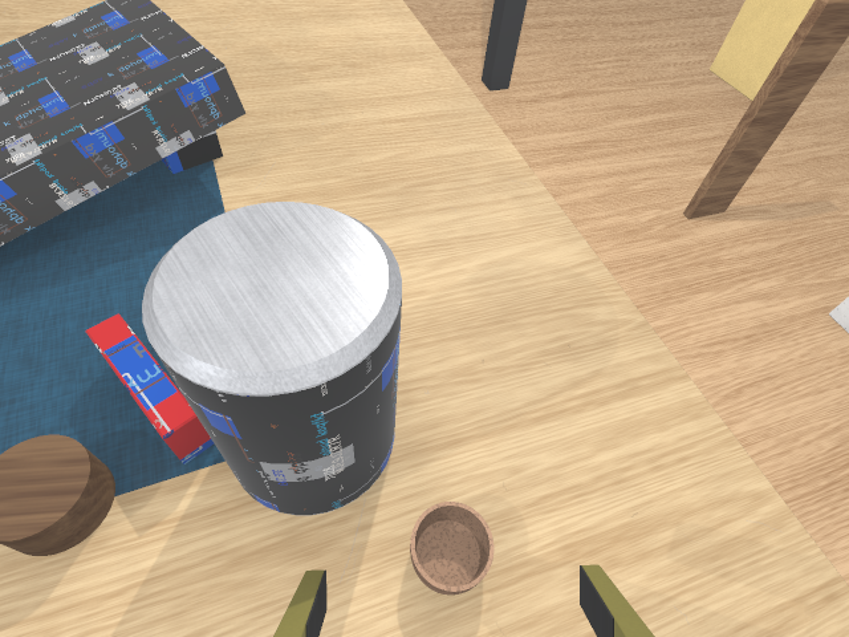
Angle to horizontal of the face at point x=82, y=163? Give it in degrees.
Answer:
90°
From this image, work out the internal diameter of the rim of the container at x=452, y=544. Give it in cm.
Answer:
2.9 cm
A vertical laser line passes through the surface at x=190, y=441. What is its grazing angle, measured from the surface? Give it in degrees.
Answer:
0°
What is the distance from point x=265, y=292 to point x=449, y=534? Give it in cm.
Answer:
13.0 cm
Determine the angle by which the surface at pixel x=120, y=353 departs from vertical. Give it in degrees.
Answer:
90°
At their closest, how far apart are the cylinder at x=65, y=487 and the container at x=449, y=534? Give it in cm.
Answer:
12.5 cm
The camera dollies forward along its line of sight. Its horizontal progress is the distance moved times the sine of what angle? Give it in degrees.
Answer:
38°
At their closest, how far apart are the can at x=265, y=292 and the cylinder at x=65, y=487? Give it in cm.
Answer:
4.7 cm
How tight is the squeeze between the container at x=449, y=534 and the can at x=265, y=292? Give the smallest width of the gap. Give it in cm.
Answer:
2.6 cm
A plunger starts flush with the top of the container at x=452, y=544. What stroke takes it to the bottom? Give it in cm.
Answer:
1.5 cm
